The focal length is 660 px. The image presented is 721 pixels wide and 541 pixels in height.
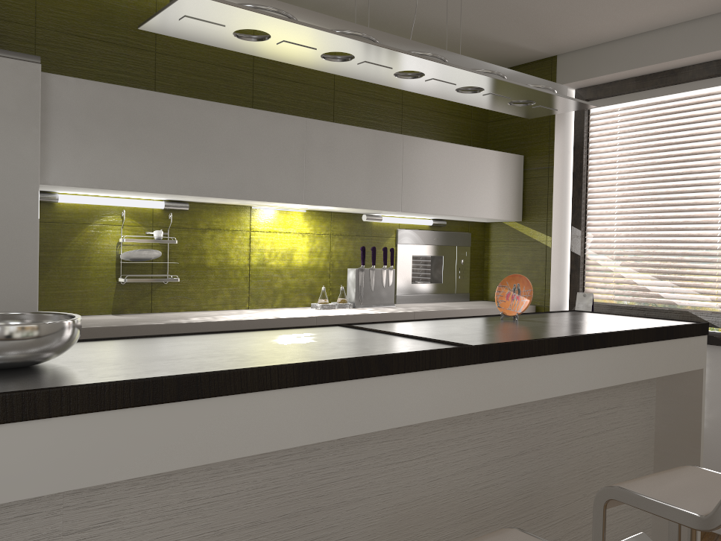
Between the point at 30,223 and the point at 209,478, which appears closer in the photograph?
the point at 209,478

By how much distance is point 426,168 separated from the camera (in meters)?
3.80

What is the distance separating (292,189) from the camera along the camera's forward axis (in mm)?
3248

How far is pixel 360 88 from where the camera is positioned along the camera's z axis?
12.8 ft

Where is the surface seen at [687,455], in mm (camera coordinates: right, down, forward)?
(1414, 802, 2852)

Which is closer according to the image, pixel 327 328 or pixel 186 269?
pixel 327 328

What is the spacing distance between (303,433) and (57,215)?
6.25 ft

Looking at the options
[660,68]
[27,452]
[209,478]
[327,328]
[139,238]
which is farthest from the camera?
[660,68]

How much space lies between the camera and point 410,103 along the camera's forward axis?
415cm

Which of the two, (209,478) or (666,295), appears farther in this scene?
(666,295)

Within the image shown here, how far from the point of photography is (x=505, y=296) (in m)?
2.82

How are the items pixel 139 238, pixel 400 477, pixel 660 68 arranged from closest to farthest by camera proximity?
pixel 400 477, pixel 139 238, pixel 660 68

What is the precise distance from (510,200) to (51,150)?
108 inches

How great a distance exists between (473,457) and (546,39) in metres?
2.65

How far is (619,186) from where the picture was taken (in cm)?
1231

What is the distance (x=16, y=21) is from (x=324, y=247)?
1.83m

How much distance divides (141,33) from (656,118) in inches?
448

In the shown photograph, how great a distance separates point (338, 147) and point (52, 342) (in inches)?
87.7

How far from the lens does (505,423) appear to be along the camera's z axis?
2.32m

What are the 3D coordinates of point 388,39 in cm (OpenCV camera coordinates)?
(9, -72, 204)

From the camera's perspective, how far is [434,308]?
12.5 feet

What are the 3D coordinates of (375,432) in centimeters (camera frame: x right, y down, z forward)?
(4, 48, 196)

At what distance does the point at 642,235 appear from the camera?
12.8ft
